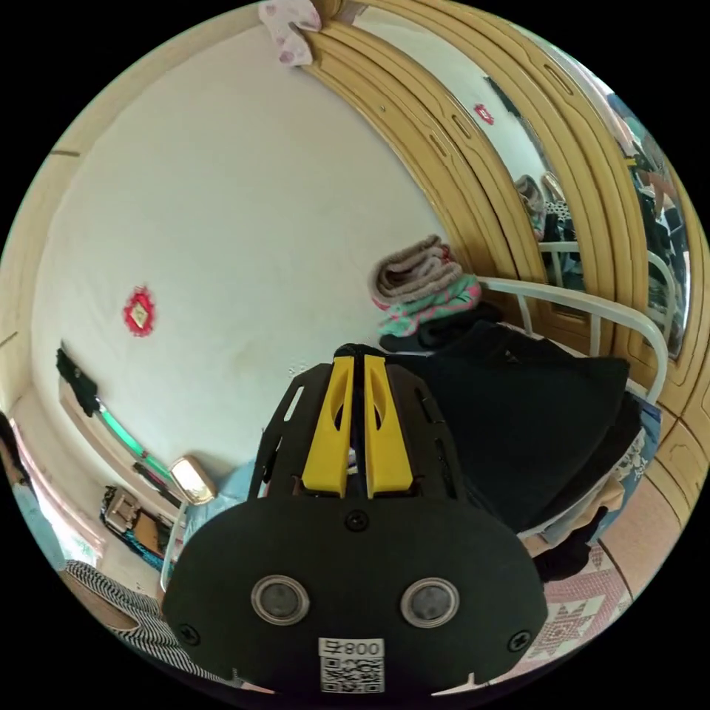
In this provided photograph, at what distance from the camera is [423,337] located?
635mm

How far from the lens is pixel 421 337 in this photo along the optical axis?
64.1 centimetres
